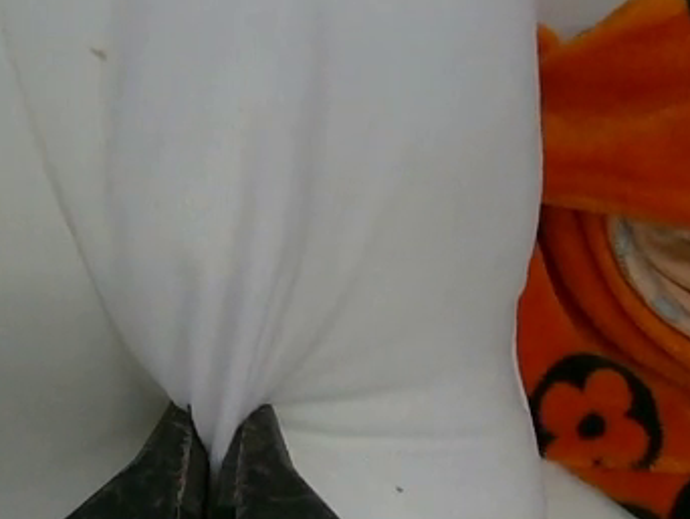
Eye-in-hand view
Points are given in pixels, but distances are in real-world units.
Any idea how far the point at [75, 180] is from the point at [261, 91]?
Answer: 7.8 centimetres
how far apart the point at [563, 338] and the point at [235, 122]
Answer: 16.3 centimetres
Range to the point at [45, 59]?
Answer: 27.4 centimetres
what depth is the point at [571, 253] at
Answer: 31.4 centimetres
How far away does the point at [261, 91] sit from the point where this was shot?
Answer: 23.1 centimetres
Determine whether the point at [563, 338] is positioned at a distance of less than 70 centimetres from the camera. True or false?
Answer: True
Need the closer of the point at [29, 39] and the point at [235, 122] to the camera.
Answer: The point at [235, 122]
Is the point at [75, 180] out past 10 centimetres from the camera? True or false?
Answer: True
